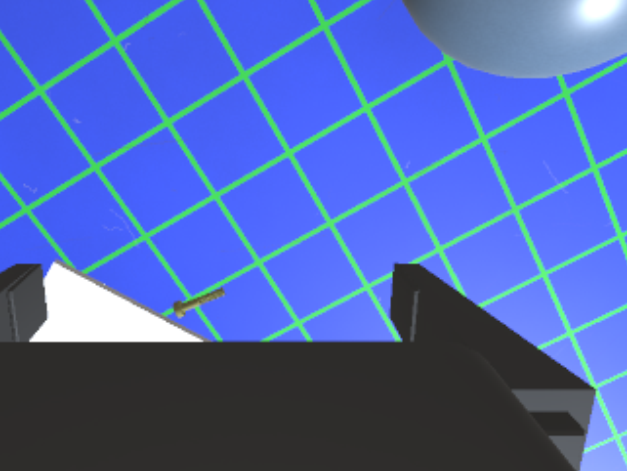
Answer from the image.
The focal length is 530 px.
(1) Estimate depth: the spot at pixel column 620, row 81.
Solution: 172 millimetres.
(2) Estimate the real-world distance between the bolt located at column 196, row 301 and the spot at pixel column 614, row 139.
Solution: 147 millimetres.
(3) The bolt located at column 196, row 301: less than 300 millimetres from camera?
Solution: Yes.
(4) how far is the spot at pixel column 620, row 81 from the spot at pixel column 377, row 126 in real life
Solution: 76 millimetres.
(5) Quick one: depth of the spot at pixel column 26, row 88?
Solution: 152 millimetres.
(6) Between the spot at pixel column 405, row 241 and the spot at pixel column 102, row 53, which is further from where the shot was taken?
Solution: The spot at pixel column 405, row 241.
(7) How far does the spot at pixel column 614, row 139 lie from the point of view of this shot?
Solution: 179 millimetres.
(8) How far back from the lens is the spot at pixel column 377, row 126?
Solution: 168 millimetres.
